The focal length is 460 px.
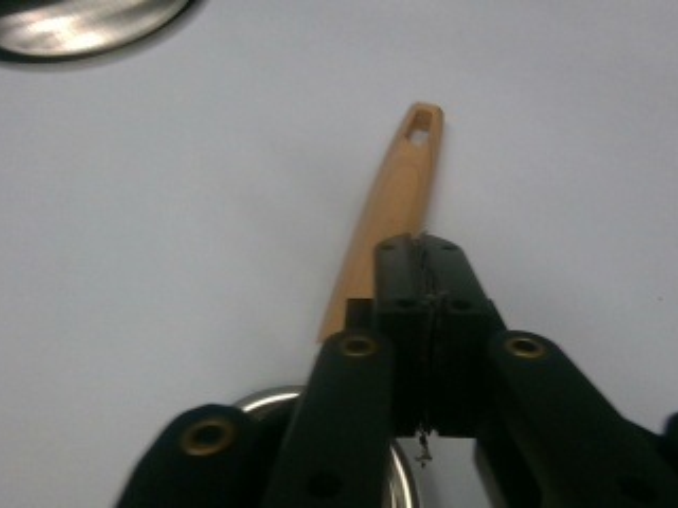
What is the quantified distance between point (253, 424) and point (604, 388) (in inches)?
5.64

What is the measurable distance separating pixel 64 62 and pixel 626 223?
0.27 metres

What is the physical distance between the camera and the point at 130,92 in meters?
0.22

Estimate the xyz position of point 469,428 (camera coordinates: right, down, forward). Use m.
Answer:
(0.022, 0.030, 0.077)

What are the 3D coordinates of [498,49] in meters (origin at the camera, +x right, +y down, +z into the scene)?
(0.083, -0.107, 0.234)

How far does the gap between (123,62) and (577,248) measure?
228 mm

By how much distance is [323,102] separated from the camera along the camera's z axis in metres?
0.22

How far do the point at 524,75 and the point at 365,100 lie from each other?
8.2 centimetres

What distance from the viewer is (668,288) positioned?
0.17 meters

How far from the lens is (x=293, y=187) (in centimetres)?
19.7

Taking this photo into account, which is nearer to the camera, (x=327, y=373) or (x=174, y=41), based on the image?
(x=327, y=373)

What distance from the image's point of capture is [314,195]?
19.5cm

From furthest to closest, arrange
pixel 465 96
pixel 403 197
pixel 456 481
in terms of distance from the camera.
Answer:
pixel 465 96, pixel 403 197, pixel 456 481

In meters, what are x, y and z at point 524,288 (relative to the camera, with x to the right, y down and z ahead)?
(0.072, 0.013, 0.174)

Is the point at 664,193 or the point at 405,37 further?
the point at 405,37

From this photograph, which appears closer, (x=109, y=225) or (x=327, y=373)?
(x=327, y=373)

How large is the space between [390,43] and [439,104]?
0.05 meters

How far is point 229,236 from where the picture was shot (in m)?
0.19

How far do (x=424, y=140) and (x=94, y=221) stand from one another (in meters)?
0.14

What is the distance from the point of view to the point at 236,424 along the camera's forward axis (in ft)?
0.20

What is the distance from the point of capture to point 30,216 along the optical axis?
0.633ft

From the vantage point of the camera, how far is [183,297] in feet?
0.58

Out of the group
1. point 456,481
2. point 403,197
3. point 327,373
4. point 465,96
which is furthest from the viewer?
point 465,96
